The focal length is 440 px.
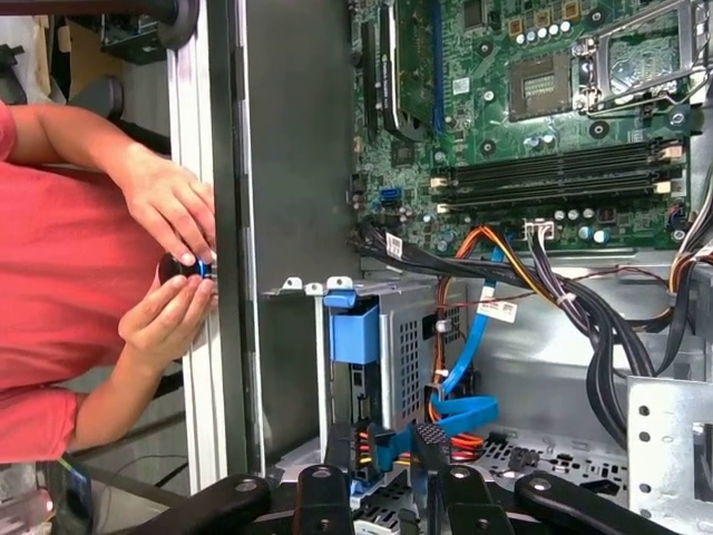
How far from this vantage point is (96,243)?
2.170 ft

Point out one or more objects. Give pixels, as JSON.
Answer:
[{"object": "blue data cable", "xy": [462, 412]}]

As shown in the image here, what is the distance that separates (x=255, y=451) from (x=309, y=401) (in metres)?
0.071

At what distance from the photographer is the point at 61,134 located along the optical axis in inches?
25.35

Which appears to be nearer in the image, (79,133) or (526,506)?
(526,506)

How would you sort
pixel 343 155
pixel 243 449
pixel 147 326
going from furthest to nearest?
pixel 147 326 → pixel 343 155 → pixel 243 449

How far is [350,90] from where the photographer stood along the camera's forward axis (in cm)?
40.1

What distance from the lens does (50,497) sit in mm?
1017

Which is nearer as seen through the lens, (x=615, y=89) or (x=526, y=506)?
(x=526, y=506)

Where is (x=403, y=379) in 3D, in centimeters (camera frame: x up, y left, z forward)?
(-6.4, -3.0, 26.6)

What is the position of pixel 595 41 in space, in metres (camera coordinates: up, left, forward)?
(0.153, -0.160, 0.290)

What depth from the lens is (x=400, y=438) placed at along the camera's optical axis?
0.164 meters

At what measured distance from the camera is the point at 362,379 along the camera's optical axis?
0.248 meters

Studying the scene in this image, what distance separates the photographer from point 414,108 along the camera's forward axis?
0.320m

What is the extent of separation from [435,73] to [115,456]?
1406 mm

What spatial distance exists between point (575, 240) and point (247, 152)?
22.7 cm

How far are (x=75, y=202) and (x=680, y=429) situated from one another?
74.3 cm

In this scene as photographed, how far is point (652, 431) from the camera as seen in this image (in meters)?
0.166
